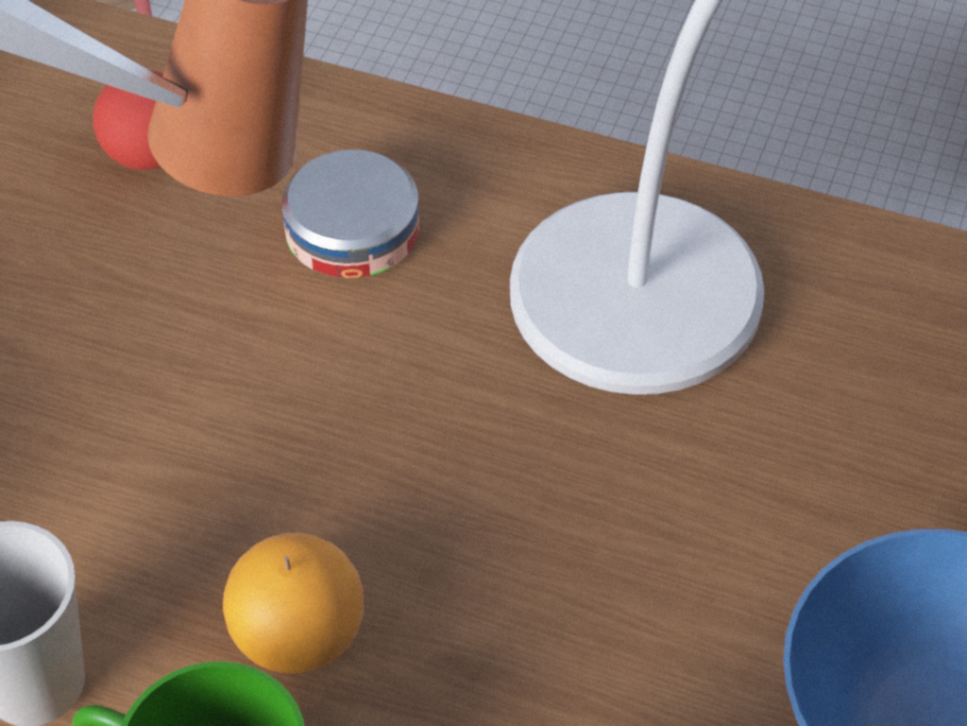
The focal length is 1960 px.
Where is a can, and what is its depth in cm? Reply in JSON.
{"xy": [350, 214], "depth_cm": 121.1}
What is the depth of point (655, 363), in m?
1.159
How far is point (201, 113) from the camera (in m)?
0.906
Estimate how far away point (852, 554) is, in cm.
103.0
